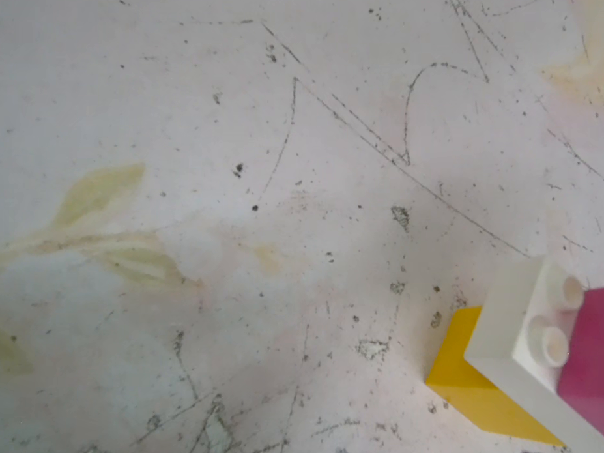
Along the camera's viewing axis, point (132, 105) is 14.7 cm out.
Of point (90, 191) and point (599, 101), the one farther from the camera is point (599, 101).
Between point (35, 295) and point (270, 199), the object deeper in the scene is point (270, 199).
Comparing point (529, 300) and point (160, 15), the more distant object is point (160, 15).
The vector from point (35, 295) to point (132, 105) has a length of 6.1 cm.
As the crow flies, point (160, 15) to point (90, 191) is 6.4 cm.
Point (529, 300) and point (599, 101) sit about 19.7 cm from each other.
